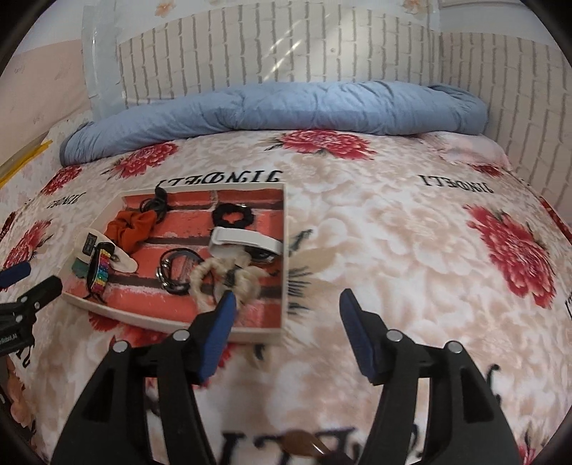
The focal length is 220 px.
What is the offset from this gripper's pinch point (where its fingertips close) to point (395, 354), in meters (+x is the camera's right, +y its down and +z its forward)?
(0.038, 0.007, -0.065)

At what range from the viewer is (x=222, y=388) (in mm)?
152

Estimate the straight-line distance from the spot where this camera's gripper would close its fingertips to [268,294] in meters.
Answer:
0.105

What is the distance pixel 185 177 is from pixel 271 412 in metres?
0.462

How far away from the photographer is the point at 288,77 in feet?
2.963

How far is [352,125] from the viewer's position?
2.136 feet

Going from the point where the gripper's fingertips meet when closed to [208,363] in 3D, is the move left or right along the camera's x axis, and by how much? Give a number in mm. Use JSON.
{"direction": "left", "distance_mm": 31}

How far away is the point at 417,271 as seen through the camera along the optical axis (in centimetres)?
23.5

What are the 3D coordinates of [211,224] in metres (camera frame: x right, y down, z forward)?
(-0.111, -0.015, 0.314)

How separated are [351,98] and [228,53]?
69.2cm

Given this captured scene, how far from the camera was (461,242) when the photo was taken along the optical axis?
0.883ft

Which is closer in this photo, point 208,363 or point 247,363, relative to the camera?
point 208,363

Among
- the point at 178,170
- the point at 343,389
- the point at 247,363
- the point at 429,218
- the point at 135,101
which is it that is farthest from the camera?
the point at 135,101

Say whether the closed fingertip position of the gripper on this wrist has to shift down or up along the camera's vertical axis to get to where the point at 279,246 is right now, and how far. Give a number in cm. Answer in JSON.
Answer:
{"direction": "up", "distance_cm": 2.2}

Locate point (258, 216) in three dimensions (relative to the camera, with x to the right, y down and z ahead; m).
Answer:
(-0.043, -0.027, 0.329)

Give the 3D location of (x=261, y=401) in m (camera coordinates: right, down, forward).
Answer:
(-0.021, 0.140, 0.145)

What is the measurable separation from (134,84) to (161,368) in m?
1.448

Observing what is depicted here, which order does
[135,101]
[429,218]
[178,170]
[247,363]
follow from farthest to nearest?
[135,101]
[178,170]
[429,218]
[247,363]

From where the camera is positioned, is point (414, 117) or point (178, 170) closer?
point (178, 170)

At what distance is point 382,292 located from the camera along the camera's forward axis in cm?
21.9

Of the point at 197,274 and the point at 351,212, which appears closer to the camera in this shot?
the point at 197,274

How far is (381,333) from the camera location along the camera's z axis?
7.8 centimetres

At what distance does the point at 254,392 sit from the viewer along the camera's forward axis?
15.2 cm

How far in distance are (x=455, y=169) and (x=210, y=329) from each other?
28.19 inches

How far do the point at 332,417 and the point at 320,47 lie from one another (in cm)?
126.9

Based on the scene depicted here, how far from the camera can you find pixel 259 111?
64.3 centimetres

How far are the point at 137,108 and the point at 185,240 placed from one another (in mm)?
923
